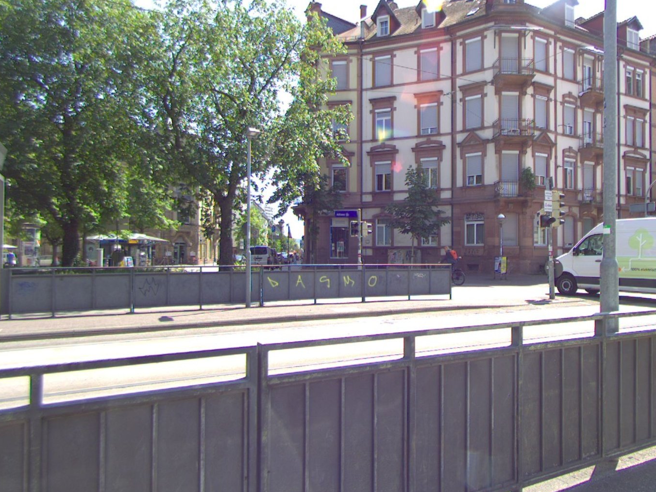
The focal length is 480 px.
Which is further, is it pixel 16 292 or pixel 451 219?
pixel 451 219

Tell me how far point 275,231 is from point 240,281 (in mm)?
20637

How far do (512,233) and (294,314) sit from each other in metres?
23.0

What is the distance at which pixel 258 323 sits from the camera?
968cm

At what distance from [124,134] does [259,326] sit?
13849mm

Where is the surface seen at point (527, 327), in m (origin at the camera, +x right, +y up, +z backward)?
(3.75, -1.48, -8.69)

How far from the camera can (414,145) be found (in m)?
32.3

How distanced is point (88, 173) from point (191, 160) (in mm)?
4147

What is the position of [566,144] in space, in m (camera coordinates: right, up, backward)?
(16.22, 6.64, -31.05)

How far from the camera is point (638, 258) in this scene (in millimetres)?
14050

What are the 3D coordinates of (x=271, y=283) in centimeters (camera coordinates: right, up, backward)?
(-137, -90, -1207)

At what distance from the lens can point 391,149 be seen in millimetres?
33112

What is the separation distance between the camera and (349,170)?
34.4 metres

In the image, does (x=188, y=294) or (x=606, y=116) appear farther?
(x=188, y=294)

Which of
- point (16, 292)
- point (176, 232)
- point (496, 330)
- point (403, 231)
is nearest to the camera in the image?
point (496, 330)

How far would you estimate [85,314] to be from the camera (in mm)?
10028

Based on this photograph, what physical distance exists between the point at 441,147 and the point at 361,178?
6138 millimetres

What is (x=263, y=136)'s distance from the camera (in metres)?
19.6

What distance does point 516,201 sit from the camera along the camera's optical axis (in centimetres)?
2926

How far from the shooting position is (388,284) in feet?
43.9

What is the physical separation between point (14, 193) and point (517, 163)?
2594 cm

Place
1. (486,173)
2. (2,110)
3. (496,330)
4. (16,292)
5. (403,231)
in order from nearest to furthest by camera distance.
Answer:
1. (496,330)
2. (16,292)
3. (2,110)
4. (486,173)
5. (403,231)

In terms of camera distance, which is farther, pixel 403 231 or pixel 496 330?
pixel 403 231
